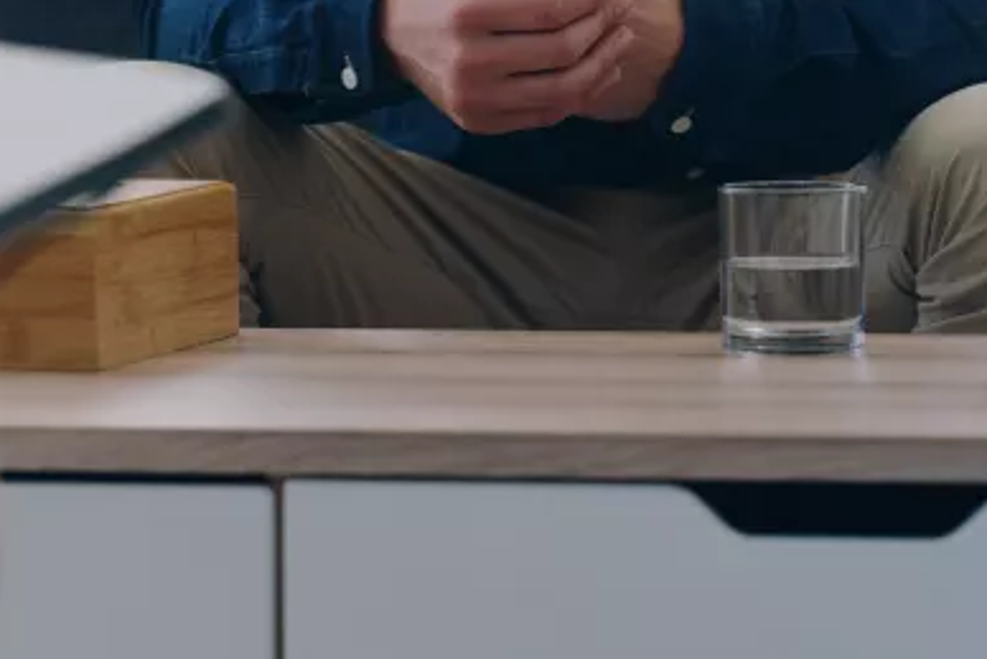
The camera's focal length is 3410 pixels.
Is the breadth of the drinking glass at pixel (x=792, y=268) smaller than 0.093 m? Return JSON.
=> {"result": true}
